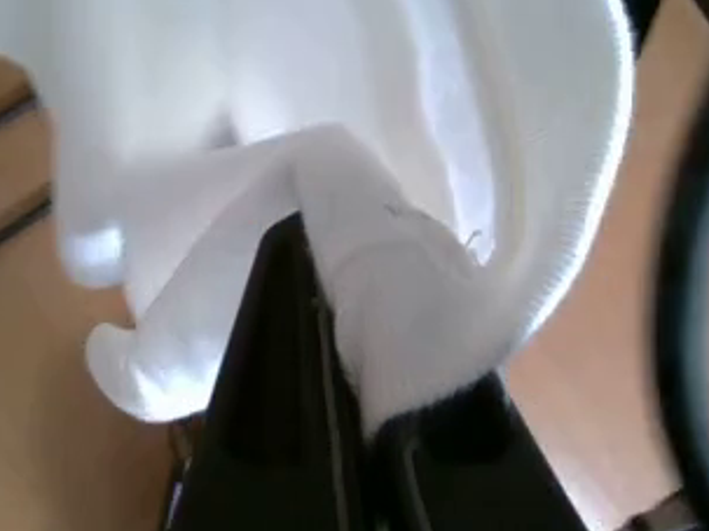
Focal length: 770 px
Input: Is the camera closer to the spot at column 639, row 164 than to the spot at column 52, row 424?
A. Yes
B. No
Output: B. No
Input: Tell me how far into the scene the spot at column 33, row 249 sits, measured from the camera.
A. 0.57 metres
B. 1.21 metres
Output: B. 1.21 metres
Input: Between the spot at column 569, row 319 and the spot at column 33, row 396, what's closest to the camera?
A. the spot at column 569, row 319
B. the spot at column 33, row 396
Output: B. the spot at column 33, row 396
Input: Checking: how far is the spot at column 120, row 431 from my camera right now?
A. 0.32 metres
B. 1.21 metres
C. 0.62 metres
Output: B. 1.21 metres
